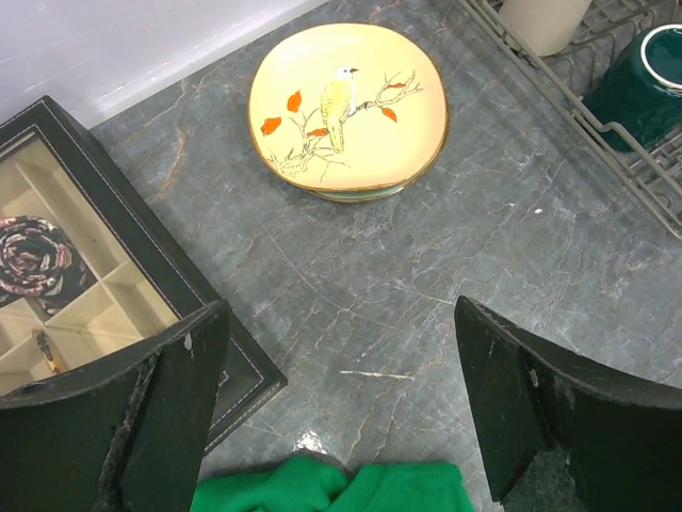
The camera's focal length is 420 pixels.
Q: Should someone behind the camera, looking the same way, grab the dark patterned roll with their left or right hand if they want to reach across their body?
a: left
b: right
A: b
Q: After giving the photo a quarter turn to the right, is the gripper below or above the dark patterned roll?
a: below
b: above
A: a
